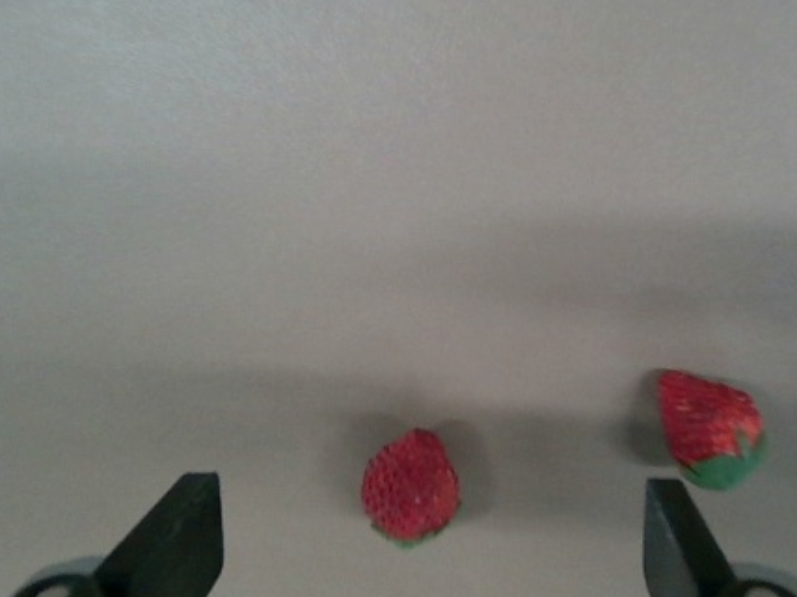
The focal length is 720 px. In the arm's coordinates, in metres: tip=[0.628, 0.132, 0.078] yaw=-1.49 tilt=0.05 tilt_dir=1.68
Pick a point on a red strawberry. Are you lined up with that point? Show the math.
Red strawberry: pixel (712, 419)
Going straight down, the gripper lands at: (463, 379)
Offset right in the picture ≈ 0.077 m
Offset up in the picture ≈ -0.005 m
Picture right, in the arm's axes = (cos(yaw), sin(yaw)) = (cos(-1.49), sin(-1.49)) = (0.081, -0.997)
Picture up, in the arm's axes = (-sin(yaw), cos(yaw)) = (0.997, 0.081)
Move = offset right × picture right + offset up × picture up = 0.077 × (0.081, -0.997) + (-0.005) × (0.997, 0.081) = (0.001, -0.077) m
Goal = tip + move = (0.628, 0.132) + (0.001, -0.077) = (0.629, 0.055) m
Length of the move = √(0.001² + (-0.077)²) = 0.077 m
Lined up (within 0.02 m)? 0.077 ≥ 0.02, so no
